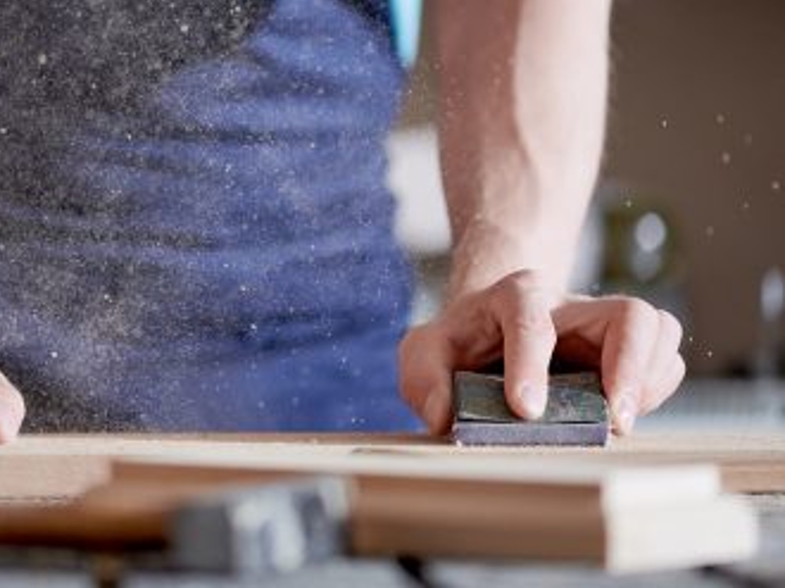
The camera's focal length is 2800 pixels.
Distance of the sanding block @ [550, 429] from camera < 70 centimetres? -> no
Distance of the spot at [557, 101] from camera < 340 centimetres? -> yes
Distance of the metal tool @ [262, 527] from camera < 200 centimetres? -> yes
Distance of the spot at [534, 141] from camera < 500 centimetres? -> yes
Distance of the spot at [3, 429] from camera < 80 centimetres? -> no
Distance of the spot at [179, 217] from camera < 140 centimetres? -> no
